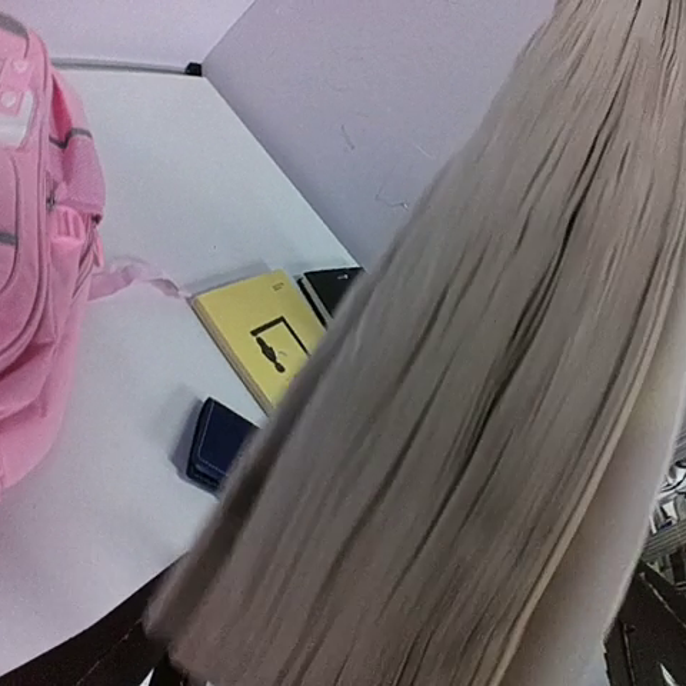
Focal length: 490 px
If this photo were mirrored left to right, would the wallet end up on the left half? no
If the robot turned its wrist camera as little as possible so that the bag located at (x=12, y=243) just slipped out of view, would it turn right or left? right
To remove the wallet from the shot by discarding one half, left or right, which half goes? left
Suppose a fan blew on the bag located at (x=12, y=243) from the side that faces the centre of the picture. Which way would it get pushed, right or left? left
